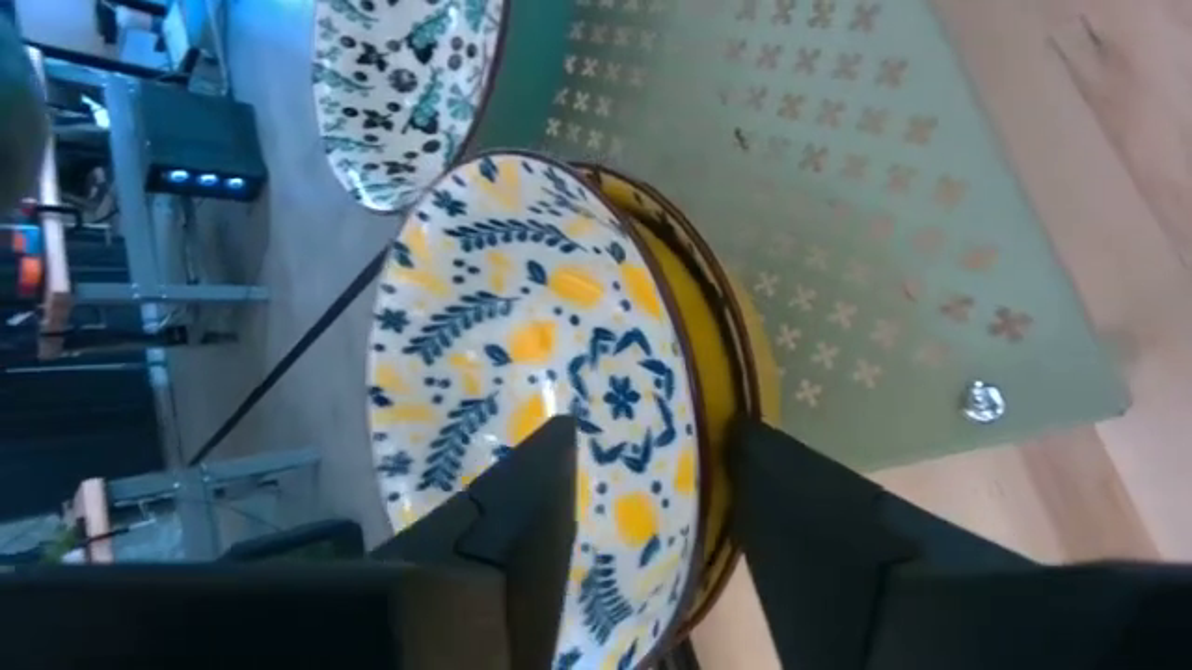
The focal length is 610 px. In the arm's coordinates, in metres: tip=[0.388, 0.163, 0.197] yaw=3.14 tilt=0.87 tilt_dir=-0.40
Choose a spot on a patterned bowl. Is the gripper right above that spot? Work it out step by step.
Patterned bowl: at (406, 54)
Spot straight below the gripper: (829, 406)
Error right in the image ≈ -0.157 m
Error up in the image ≈ 0.127 m
Image right, in the arm's axes = (cos(yaw), sin(yaw)) = (cos(3.14), sin(3.14)) = (-1.000, 0.002)
Image up, in the arm's axes = (-sin(yaw), cos(yaw)) = (-0.002, -1.000)
Move = error right · image right + error up · image up = -0.157 · (-1.000, 0.002) + 0.127 · (-0.002, -1.000) = (0.157, -0.127) m
Target = tip + move = (0.388, 0.163) + (0.157, -0.127) = (0.545, 0.036) m
Length of the move = √(0.157² + (-0.127)²) = 0.202 m
Lined up (within 0.02 m)? 0.202 ≥ 0.02, so no
